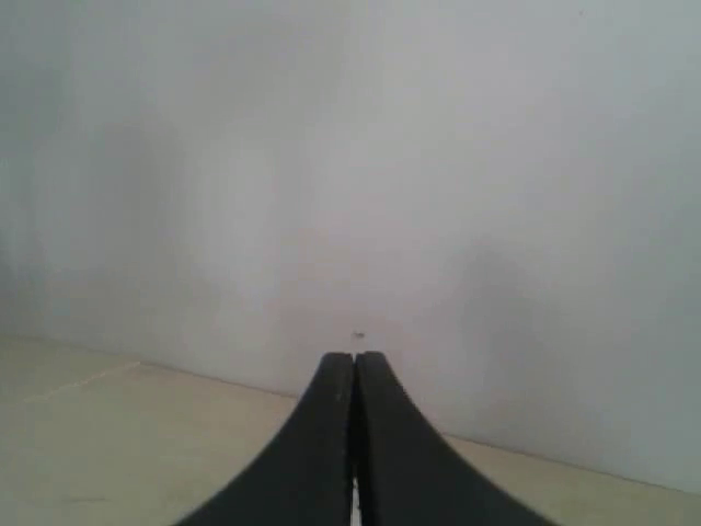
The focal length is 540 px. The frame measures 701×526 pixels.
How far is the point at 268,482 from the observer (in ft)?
0.230

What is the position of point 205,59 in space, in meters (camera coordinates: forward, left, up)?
(0.807, 0.213, 0.270)

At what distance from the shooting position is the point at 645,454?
62.7cm

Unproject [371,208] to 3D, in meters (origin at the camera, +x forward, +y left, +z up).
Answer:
(0.752, -0.032, 0.046)

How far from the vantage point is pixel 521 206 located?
65.0cm

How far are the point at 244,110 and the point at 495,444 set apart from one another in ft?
1.923

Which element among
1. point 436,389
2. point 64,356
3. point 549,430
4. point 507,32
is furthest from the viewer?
point 64,356

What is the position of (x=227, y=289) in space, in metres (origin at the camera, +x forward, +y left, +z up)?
(0.915, 0.206, -0.082)

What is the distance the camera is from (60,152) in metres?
0.990

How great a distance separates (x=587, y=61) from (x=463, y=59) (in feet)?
0.441

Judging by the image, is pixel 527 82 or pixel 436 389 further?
pixel 436 389

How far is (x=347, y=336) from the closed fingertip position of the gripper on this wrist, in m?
0.712

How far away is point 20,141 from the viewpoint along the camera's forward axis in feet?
3.412

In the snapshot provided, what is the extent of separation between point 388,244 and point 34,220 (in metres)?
0.745

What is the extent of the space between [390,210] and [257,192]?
221mm

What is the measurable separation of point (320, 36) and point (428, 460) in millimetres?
707

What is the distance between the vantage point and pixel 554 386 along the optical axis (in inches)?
26.49

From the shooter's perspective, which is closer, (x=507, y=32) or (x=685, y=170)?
(x=685, y=170)

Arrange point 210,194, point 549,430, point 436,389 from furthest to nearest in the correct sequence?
point 210,194 > point 436,389 > point 549,430

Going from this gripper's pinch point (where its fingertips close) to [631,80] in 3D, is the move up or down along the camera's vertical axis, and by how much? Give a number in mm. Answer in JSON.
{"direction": "up", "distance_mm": 199}

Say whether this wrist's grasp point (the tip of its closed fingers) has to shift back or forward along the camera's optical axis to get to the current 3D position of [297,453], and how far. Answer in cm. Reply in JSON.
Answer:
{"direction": "back", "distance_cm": 4.2}

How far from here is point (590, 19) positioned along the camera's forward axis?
56.8 centimetres

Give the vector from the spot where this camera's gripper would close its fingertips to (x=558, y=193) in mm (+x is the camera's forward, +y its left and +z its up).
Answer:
(505, -239, 89)

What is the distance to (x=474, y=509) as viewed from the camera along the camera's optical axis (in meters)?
0.063

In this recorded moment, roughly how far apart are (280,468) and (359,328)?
744 millimetres

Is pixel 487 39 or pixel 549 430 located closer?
pixel 487 39

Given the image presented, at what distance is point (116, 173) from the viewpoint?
945mm
